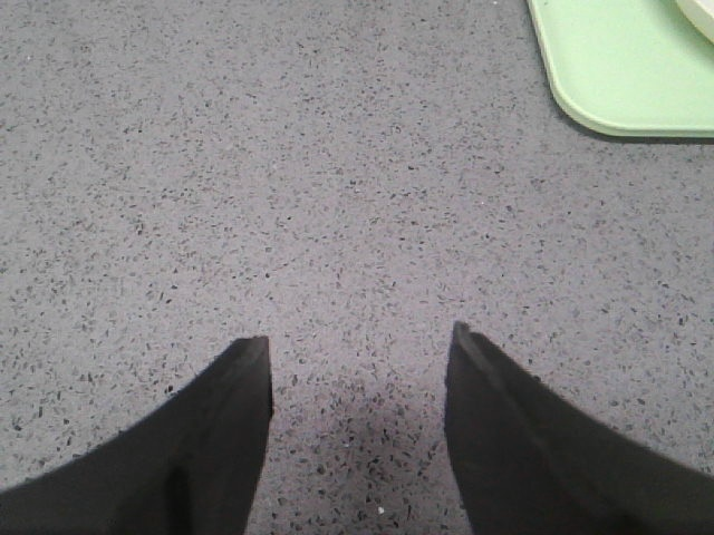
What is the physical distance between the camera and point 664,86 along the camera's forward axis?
1.036 feet

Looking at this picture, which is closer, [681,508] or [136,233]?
[681,508]

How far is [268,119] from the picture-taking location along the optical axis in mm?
293

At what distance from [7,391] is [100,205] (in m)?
0.090

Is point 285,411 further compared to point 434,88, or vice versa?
point 434,88

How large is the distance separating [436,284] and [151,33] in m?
0.227

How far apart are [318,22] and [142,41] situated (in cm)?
10.4

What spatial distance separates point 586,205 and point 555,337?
0.075 metres

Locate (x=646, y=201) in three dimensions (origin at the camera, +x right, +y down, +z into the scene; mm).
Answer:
(144, -21, 275)

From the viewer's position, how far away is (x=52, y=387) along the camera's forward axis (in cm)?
21.7

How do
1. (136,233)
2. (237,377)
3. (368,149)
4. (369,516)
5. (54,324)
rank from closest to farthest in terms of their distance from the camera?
(237,377) < (369,516) < (54,324) < (136,233) < (368,149)

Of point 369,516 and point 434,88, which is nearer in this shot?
point 369,516

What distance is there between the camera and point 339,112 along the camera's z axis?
297mm

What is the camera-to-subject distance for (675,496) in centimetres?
6.3

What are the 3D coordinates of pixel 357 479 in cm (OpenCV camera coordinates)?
(0.0, 8.7, 20.2)

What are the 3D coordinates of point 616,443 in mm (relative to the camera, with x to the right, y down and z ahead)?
(35, 27, 74)

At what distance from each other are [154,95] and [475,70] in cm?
18.1

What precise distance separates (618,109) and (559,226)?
0.091 m

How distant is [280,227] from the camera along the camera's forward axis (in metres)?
0.257

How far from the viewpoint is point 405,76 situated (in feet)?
1.030

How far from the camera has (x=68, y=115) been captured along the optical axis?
290mm

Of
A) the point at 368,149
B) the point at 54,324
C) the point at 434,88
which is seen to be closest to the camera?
the point at 54,324

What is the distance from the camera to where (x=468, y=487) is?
0.103 m
